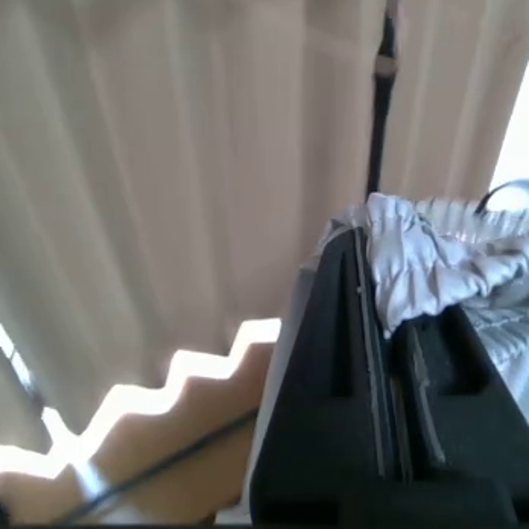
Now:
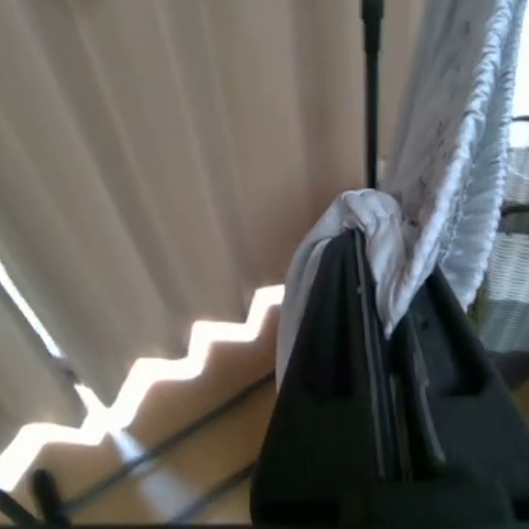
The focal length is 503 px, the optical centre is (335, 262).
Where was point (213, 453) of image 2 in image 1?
[180, 494]
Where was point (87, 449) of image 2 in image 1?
[45, 481]
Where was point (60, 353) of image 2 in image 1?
[28, 376]
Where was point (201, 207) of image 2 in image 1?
[194, 241]
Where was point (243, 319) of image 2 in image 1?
[226, 352]
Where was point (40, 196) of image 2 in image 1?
[29, 219]
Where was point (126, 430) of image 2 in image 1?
[92, 462]
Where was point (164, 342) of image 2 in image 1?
[142, 371]
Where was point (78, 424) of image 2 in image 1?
[44, 450]
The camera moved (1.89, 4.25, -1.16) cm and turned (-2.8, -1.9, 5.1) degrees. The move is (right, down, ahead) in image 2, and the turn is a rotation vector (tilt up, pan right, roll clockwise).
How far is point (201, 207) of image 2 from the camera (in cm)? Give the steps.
In image 1: (194, 241)
Lens distortion: small
With the camera's turn undone = (194, 241) rotated by (2.8, 1.9, -5.1) degrees = (209, 228)
Shift in y = 228 - 207 = 21 px
Pixels from centre = 228 - 262 = -34 px
Depth = (focal length * move down - pixels from centre * move ahead) / shift = (503 * 4.25 - (-34) * (-1.16)) / 21 = (2137.75 - 39.44) / 21 = 2098.31 / 21 = 99.9 cm
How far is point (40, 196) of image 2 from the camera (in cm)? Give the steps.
In image 1: (29, 219)
Lens distortion: small
With the camera's turn undone = (29, 219) rotated by (2.8, 1.9, -5.1) degrees = (47, 222)
Shift in y = 222 - 196 = 26 px
Pixels from centre = 222 - 262 = -40 px
Depth = (focal length * move down - pixels from centre * move ahead) / shift = (503 * 4.25 - (-40) * (-1.16)) / 26 = (2137.75 - 46.4) / 26 = 2091.35 / 26 = 80.4 cm
